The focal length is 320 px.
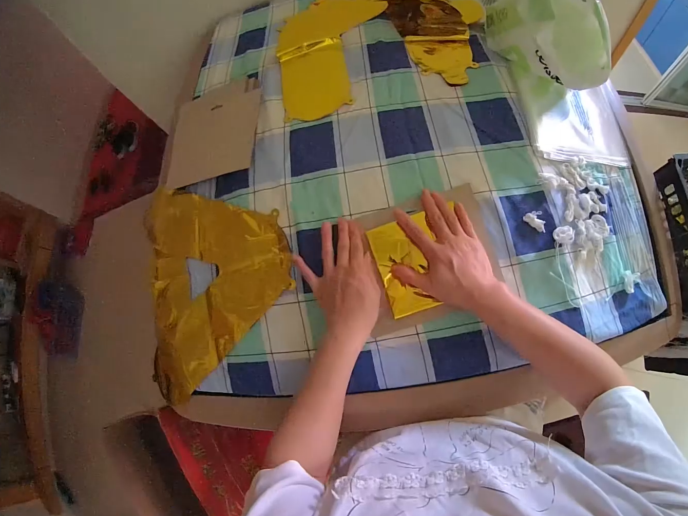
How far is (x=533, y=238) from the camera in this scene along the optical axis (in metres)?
0.380

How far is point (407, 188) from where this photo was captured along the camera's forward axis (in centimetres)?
43.0

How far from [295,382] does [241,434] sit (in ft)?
1.270

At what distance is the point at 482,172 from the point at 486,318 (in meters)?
0.213

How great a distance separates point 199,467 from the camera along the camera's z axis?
1.554ft

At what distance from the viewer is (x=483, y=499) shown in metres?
0.192

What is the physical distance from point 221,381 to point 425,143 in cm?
47.6

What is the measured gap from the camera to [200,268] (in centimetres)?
47.7

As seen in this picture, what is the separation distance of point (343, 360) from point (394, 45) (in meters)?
0.542

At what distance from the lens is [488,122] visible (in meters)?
0.427

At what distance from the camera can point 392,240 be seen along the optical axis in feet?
1.364

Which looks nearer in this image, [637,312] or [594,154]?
[637,312]

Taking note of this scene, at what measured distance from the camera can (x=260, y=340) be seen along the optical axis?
0.430 metres

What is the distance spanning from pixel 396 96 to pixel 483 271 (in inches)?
12.23

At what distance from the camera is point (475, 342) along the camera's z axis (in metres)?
0.374

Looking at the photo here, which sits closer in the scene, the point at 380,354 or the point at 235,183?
the point at 380,354

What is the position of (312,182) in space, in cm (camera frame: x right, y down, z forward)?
(-4.9, -11.1, 46.0)

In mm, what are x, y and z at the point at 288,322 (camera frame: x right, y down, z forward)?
(-79, 88, 426)

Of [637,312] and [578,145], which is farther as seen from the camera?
[578,145]

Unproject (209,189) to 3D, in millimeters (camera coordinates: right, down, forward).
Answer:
(-235, -114, 501)

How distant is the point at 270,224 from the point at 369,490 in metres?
0.365
